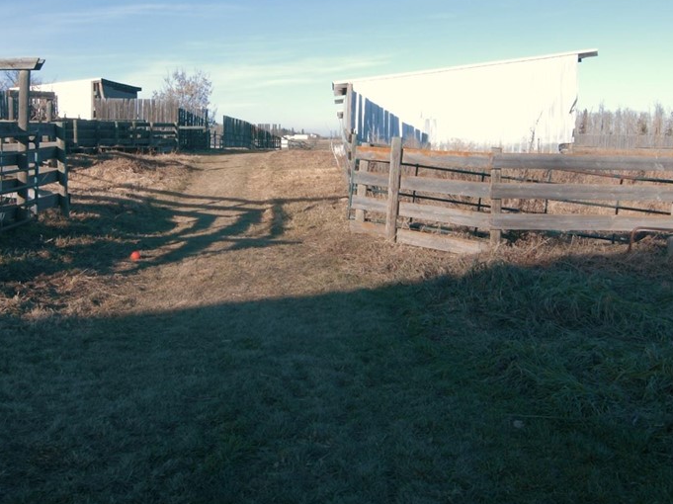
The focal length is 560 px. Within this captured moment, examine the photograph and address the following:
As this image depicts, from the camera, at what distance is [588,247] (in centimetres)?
837

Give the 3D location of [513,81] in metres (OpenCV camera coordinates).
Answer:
(6.20, -6.15, 19.78)

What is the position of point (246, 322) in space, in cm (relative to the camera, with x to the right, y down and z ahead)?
(-99, 69, 621)

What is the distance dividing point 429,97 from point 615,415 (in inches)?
781

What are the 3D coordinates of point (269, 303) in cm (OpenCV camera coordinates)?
(-83, 55, 689)

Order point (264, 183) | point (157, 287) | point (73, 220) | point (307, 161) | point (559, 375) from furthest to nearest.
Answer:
point (307, 161)
point (264, 183)
point (73, 220)
point (157, 287)
point (559, 375)

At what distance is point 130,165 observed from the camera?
18.9m

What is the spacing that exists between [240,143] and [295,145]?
5.45m

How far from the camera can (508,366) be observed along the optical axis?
519 centimetres

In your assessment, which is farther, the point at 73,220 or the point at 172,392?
the point at 73,220

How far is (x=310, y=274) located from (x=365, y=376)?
3294 mm

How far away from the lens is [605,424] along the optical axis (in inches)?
171

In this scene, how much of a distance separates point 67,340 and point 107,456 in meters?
2.27

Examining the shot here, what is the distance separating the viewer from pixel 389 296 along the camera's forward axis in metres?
7.26

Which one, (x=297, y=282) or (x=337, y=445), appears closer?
(x=337, y=445)

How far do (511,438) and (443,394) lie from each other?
0.71 meters

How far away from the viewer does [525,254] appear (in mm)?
7894

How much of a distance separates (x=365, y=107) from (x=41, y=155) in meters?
16.9

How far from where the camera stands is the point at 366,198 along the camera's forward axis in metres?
10.4

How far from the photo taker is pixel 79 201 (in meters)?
12.6

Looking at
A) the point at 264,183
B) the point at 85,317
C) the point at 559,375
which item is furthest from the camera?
the point at 264,183

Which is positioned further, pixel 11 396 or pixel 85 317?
pixel 85 317

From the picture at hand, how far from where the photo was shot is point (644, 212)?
9.38 m
